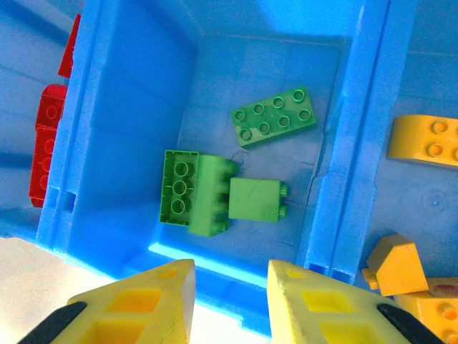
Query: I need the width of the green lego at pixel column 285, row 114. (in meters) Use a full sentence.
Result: The real-world width of the green lego at pixel column 285, row 114 is close to 0.031 meters.
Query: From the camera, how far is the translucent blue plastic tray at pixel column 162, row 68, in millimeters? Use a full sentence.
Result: In camera coordinates, the translucent blue plastic tray at pixel column 162, row 68 has a depth of 218 millimeters.
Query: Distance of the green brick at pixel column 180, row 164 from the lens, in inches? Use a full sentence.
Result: In this image, the depth of the green brick at pixel column 180, row 164 is roughly 9.4 inches.
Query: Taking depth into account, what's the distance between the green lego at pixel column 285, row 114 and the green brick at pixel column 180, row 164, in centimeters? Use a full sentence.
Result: The actual distance between the green lego at pixel column 285, row 114 and the green brick at pixel column 180, row 164 is close to 9.5 centimeters.
